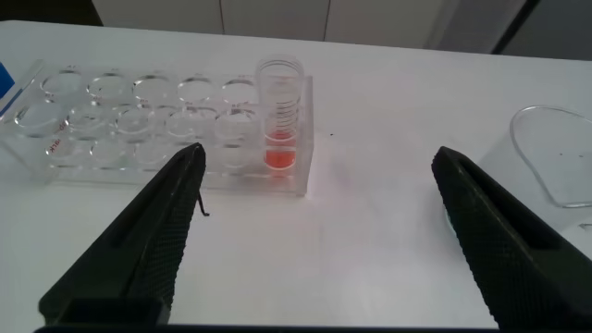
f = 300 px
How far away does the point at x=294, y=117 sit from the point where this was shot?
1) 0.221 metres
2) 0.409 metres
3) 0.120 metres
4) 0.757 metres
1
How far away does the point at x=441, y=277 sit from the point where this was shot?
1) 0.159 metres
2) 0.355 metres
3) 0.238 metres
3
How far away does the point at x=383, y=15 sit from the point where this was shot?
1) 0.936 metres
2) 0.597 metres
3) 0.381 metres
1
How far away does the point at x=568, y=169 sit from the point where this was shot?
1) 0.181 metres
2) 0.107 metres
1
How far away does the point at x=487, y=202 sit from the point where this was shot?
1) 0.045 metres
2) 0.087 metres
2
